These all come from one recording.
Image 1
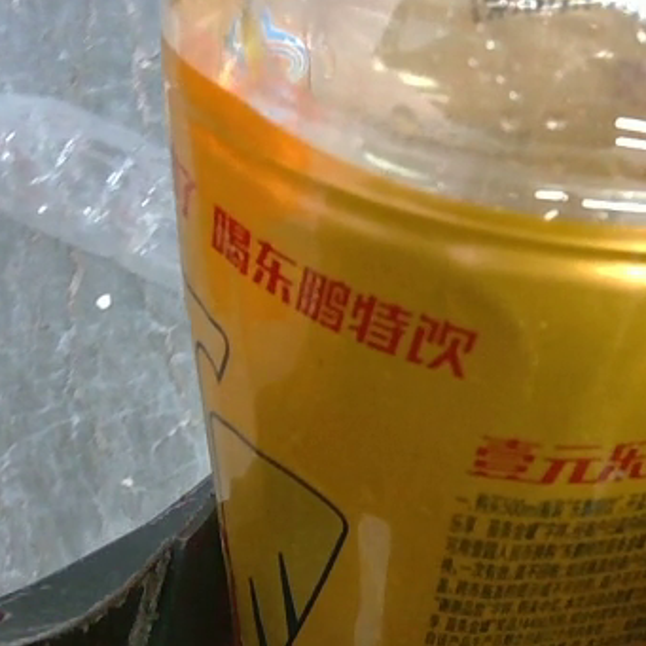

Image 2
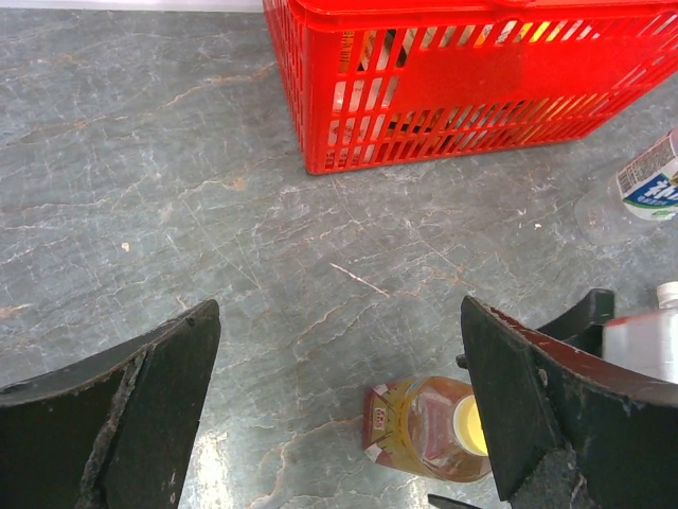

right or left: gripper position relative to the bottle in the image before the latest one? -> Right
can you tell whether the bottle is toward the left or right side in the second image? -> Right
